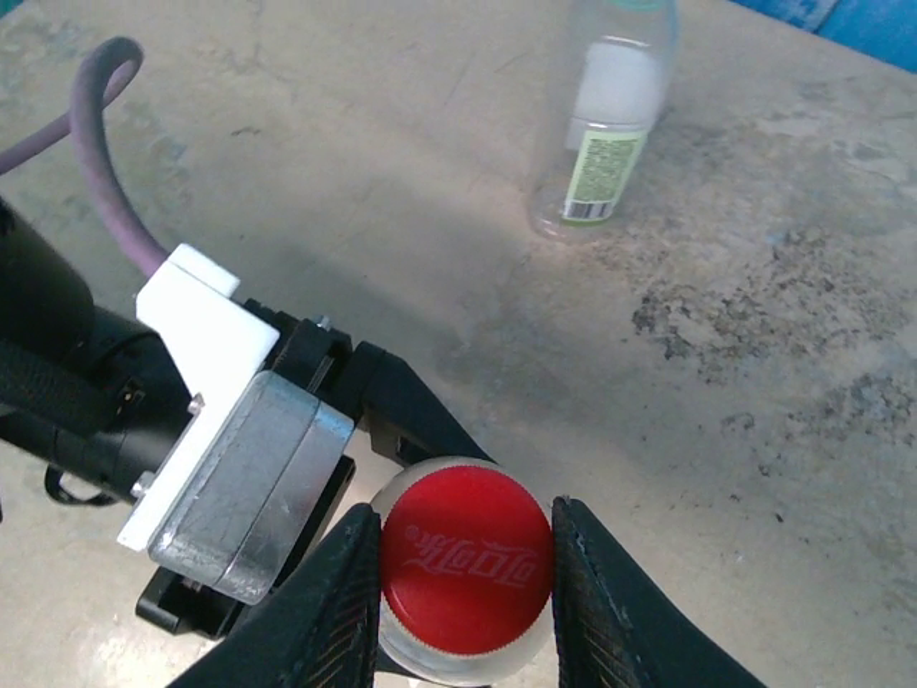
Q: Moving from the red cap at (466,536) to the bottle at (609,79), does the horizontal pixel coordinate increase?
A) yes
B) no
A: A
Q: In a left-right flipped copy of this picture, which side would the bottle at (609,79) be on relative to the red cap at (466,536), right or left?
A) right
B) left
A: B
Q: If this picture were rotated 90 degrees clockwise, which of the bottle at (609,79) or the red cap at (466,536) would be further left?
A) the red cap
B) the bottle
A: A
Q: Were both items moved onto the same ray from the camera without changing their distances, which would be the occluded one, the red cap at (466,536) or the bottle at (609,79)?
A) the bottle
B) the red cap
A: A
